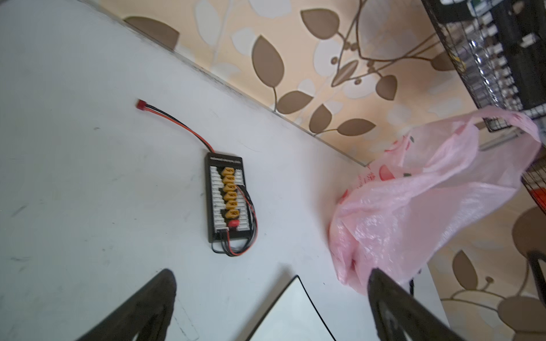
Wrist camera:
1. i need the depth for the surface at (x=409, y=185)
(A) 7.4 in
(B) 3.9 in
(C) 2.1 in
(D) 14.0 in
D
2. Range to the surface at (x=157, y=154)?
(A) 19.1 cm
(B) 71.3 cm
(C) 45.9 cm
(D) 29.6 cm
D
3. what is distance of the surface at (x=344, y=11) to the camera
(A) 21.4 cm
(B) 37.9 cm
B
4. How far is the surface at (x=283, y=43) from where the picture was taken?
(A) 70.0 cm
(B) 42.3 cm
B
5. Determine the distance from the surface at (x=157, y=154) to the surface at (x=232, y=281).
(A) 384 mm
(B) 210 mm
B
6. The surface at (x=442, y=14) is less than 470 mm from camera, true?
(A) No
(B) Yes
B
